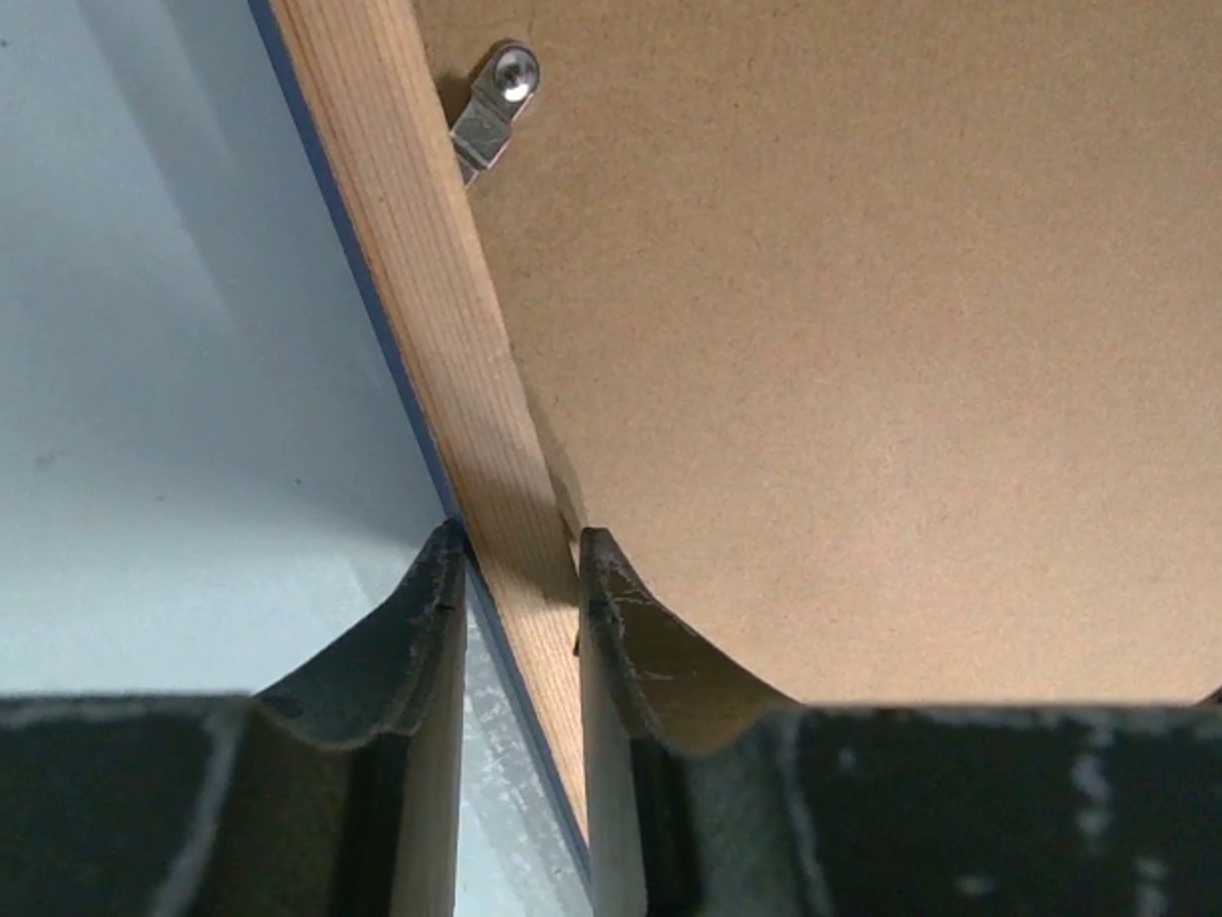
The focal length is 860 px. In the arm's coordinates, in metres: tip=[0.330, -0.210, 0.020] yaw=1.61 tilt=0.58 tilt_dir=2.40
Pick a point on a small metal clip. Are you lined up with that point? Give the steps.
Small metal clip: at (506, 82)
Where the gripper would land: (529, 548)
Error right in the picture ≈ -0.002 m
Error up in the picture ≈ 0.074 m
Picture right, in the arm's axes = (cos(yaw), sin(yaw)) = (cos(1.61), sin(1.61)) = (-0.039, 0.999)
Picture up, in the arm's axes = (-sin(yaw), cos(yaw)) = (-0.999, -0.039)
Move = error right × picture right + error up × picture up = -0.002 × (-0.039, 0.999) + 0.074 × (-0.999, -0.039) = (-0.074, -0.005) m
New position = tip + move = (0.330, -0.210) + (-0.074, -0.005) = (0.256, -0.215) m
Distance to move = √((-0.074)² + (-0.005)²) = 0.074 m
Lined up (within 0.02 m)? 0.074 ≥ 0.02, so no
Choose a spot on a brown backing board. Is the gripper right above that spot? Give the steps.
Brown backing board: at (923, 216)
Where the gripper would land: (529, 548)
Error right in the picture ≈ 0.069 m
Error up in the picture ≈ 0.051 m
Picture right, in the arm's axes = (cos(yaw), sin(yaw)) = (cos(1.61), sin(1.61)) = (-0.039, 0.999)
Picture up, in the arm's axes = (-sin(yaw), cos(yaw)) = (-0.999, -0.039)
Move = error right × picture right + error up × picture up = 0.069 × (-0.039, 0.999) + 0.051 × (-0.999, -0.039) = (-0.054, 0.067) m
New position = tip + move = (0.330, -0.210) + (-0.054, 0.067) = (0.276, -0.143) m
Distance to move = √((-0.054)² + 0.067²) = 0.086 m
Lined up (within 0.02 m)? 0.086 ≥ 0.02, so no
